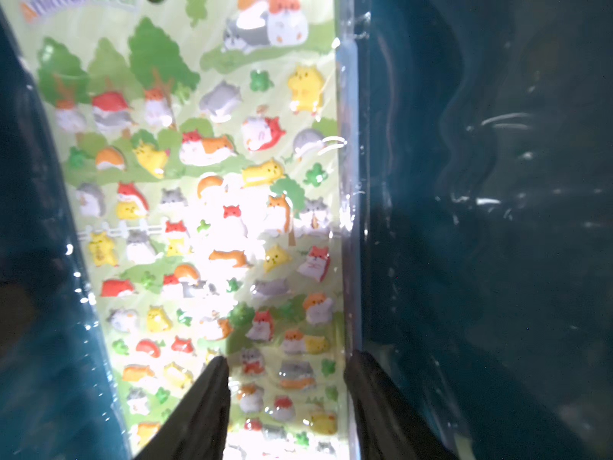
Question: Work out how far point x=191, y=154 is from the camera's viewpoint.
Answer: In camera coordinates, point x=191, y=154 has a depth of 8.7 cm.

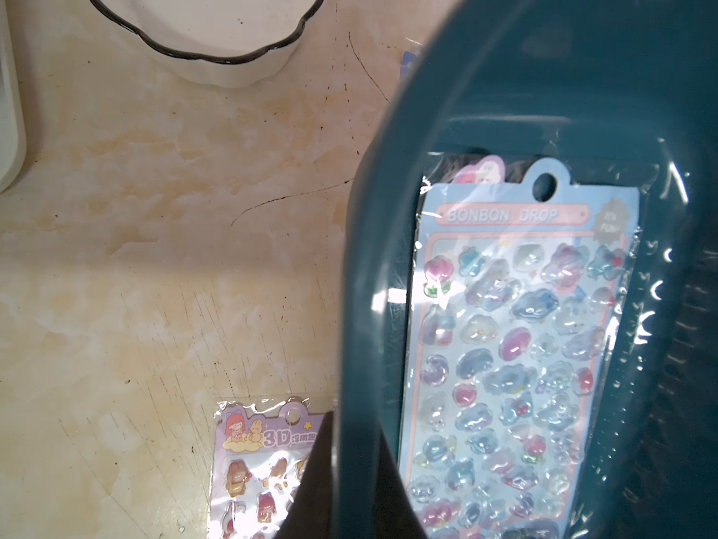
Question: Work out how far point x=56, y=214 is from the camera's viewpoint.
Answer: In camera coordinates, point x=56, y=214 has a depth of 16.5 cm.

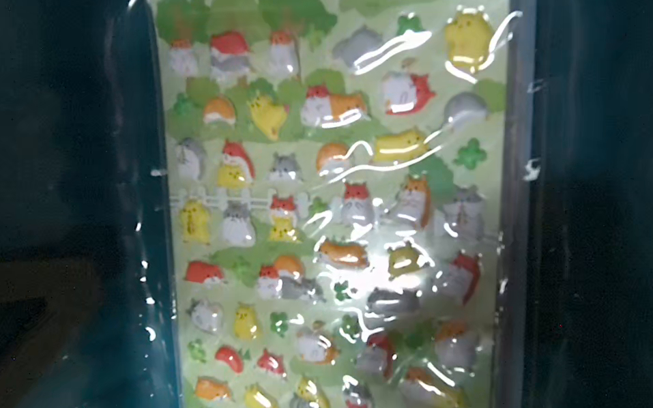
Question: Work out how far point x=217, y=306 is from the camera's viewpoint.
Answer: In camera coordinates, point x=217, y=306 has a depth of 15.2 cm.

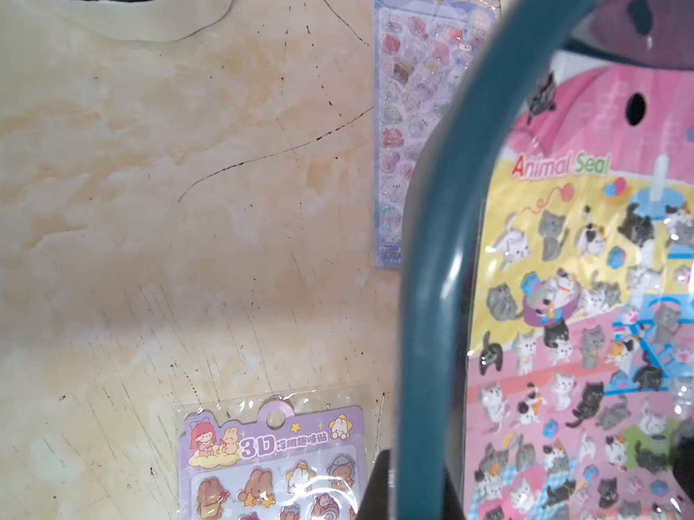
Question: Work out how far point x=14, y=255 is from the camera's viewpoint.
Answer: In camera coordinates, point x=14, y=255 has a depth of 20.3 cm.

